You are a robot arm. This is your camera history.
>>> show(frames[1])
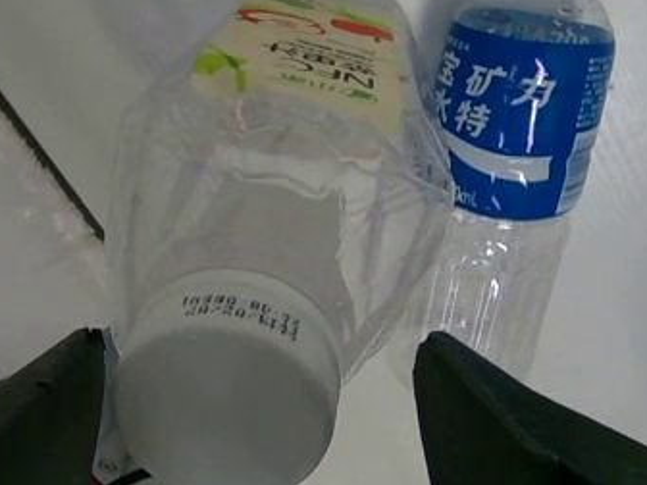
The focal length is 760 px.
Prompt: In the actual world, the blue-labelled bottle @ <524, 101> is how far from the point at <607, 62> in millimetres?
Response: 34 mm

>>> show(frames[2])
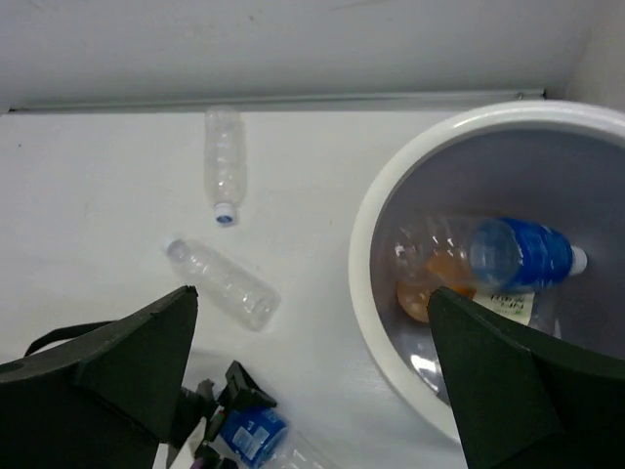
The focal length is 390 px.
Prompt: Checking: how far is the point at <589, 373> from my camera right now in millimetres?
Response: 67 mm

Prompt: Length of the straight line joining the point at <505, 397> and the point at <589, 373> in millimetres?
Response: 27 mm

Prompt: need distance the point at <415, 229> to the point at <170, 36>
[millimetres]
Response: 583 mm

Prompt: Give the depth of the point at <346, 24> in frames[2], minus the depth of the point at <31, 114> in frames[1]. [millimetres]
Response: 244 mm

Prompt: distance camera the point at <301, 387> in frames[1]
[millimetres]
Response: 127 mm

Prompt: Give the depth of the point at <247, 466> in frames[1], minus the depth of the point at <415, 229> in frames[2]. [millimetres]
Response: -226 mm

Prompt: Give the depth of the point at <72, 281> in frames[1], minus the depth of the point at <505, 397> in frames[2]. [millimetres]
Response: 290 mm

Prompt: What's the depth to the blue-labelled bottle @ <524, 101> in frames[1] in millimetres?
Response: 269 mm

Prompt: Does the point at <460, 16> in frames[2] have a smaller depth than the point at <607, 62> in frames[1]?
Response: no

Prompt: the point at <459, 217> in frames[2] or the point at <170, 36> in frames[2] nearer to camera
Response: the point at <459, 217> in frames[2]

